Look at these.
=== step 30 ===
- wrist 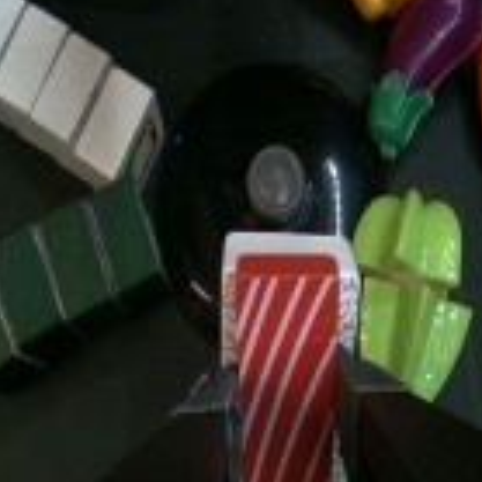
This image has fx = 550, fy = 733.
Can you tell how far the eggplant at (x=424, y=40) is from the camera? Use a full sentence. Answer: From the lens, the eggplant at (x=424, y=40) is about 259 millimeters away.
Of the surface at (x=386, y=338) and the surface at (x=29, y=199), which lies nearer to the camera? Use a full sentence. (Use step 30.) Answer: In the comparison between the surface at (x=386, y=338) and the surface at (x=29, y=199), the closer to the camera is the surface at (x=386, y=338).
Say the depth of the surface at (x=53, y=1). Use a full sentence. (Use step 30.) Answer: Relative to the camera, the surface at (x=53, y=1) sits at a depth of 301 millimeters.
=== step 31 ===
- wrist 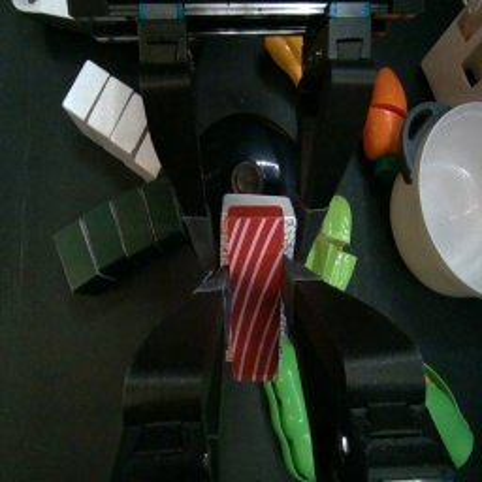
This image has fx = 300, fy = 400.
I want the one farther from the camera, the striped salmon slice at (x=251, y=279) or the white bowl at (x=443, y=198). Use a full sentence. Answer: Of the striped salmon slice at (x=251, y=279) and the white bowl at (x=443, y=198), the one farther from the camera is the white bowl.
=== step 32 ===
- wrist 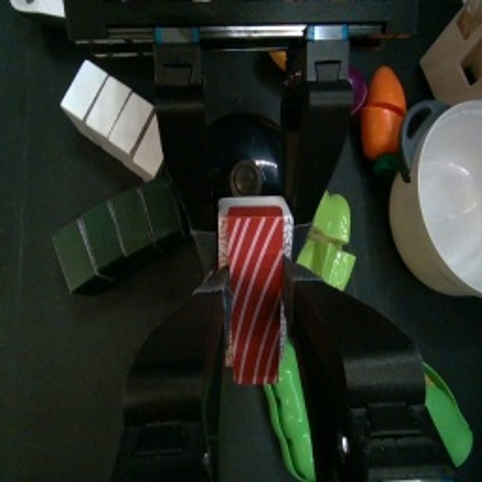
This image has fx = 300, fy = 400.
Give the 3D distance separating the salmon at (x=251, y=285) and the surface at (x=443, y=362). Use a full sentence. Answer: In the real scene, the salmon at (x=251, y=285) and the surface at (x=443, y=362) are separated by 211 millimeters, point to point.
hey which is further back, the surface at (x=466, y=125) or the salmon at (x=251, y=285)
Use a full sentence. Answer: As for the surface at (x=466, y=125) and the salmon at (x=251, y=285), the farther away is the surface at (x=466, y=125).
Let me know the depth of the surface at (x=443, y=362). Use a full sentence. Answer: Measured from the camera, the surface at (x=443, y=362) is 247 millimeters away.
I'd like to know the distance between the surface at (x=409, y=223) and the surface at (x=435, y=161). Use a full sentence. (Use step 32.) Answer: Measured point to point, the surface at (x=409, y=223) and the surface at (x=435, y=161) are 71 millimeters apart.
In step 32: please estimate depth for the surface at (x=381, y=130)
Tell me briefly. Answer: The camera depth at the surface at (x=381, y=130) is 244 millimeters.
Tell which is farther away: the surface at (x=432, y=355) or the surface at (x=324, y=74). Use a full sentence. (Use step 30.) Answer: Depth comparison of the surface at (x=432, y=355) and the surface at (x=324, y=74): the farther is the surface at (x=324, y=74).
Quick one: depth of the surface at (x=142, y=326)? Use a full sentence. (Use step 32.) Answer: From where the picture was taken, the surface at (x=142, y=326) is about 236 millimeters away.
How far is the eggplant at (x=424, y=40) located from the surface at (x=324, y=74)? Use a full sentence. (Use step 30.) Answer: Measured in 3D, the distance from the eggplant at (x=424, y=40) to the surface at (x=324, y=74) is 54 millimeters.
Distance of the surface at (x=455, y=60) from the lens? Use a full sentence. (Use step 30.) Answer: The range from the camera to the surface at (x=455, y=60) is 262 millimeters.
